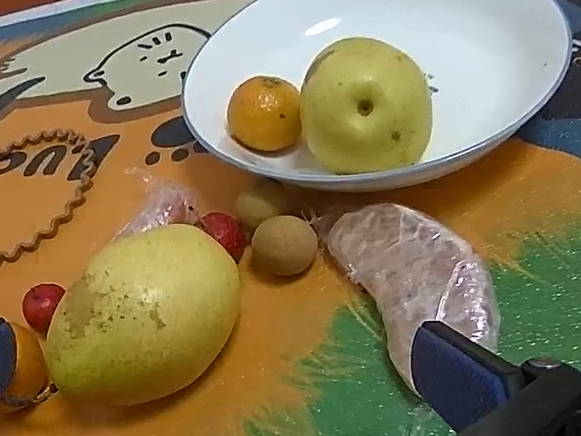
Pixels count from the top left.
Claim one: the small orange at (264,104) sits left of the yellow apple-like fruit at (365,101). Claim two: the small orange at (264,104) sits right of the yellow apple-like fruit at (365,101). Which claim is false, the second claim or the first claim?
The second claim
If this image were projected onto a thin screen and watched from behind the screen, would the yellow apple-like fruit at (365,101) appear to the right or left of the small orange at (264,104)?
Left
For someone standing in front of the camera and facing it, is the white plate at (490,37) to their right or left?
Left
